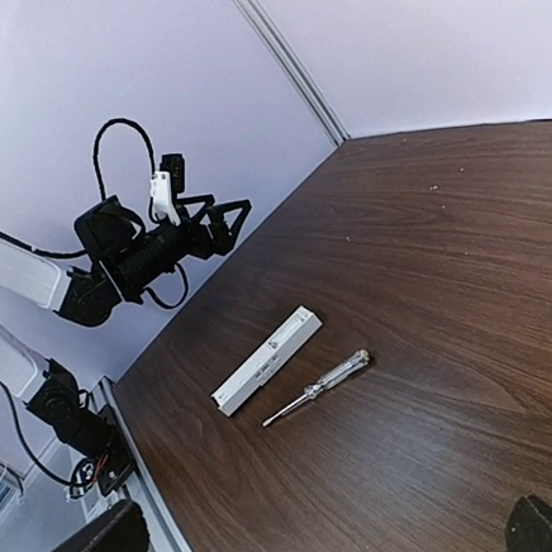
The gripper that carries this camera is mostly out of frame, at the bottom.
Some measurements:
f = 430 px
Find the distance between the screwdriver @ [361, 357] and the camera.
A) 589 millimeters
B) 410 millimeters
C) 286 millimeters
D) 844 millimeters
B)
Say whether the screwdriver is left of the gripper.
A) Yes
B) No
B)
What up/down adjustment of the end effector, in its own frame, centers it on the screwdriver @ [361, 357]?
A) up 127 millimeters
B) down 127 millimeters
B)
